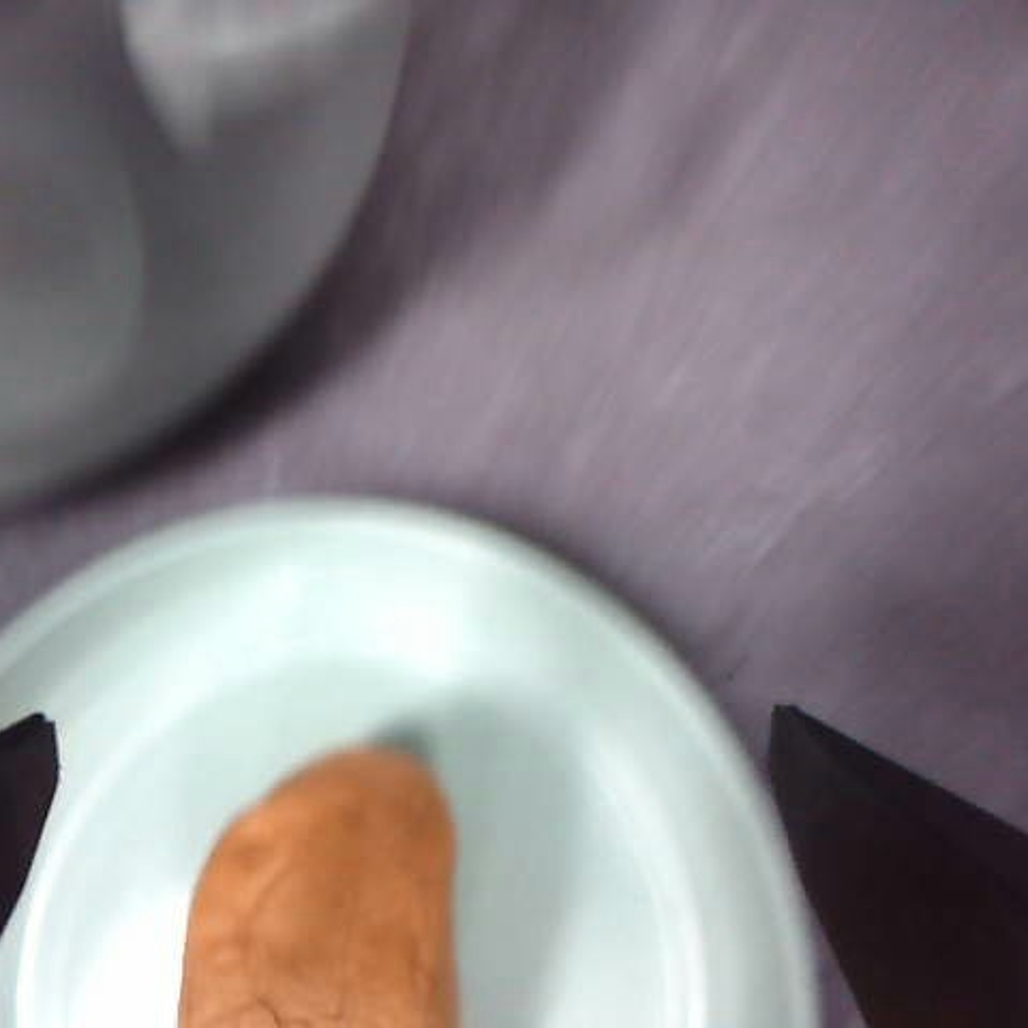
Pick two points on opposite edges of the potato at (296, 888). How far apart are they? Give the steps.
Real size ≈ 4.9 cm
Opposite edges: (198, 888), (450, 888)
Size in the image = 450 - 198 = 252 px
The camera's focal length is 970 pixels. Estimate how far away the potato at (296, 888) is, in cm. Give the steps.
Depth = focal length · real size / size in the image = 970 · 4.9 / 252 = 18.9 cm
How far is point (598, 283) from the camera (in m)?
0.27
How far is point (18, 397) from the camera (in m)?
0.19
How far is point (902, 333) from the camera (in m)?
0.26
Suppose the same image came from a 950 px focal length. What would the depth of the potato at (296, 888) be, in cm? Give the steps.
Depth = focal length · real size / size in the image = 950 · 4.9 / 252 = 18.5 cm
